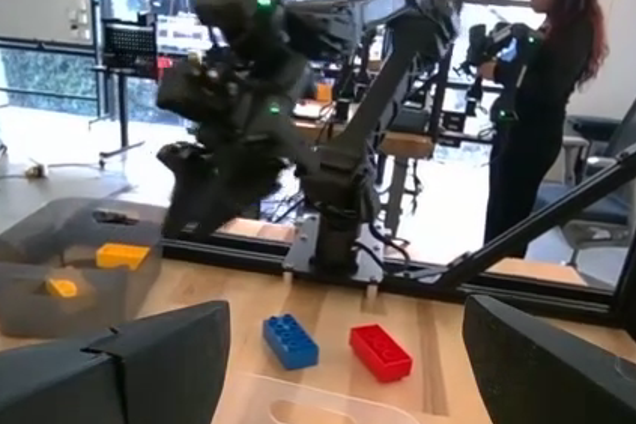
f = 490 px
The span of the red block at (378, 351) along its longest direction is 0.071m.
Edge to edge, the blue block at (290, 343) spans 0.035m.
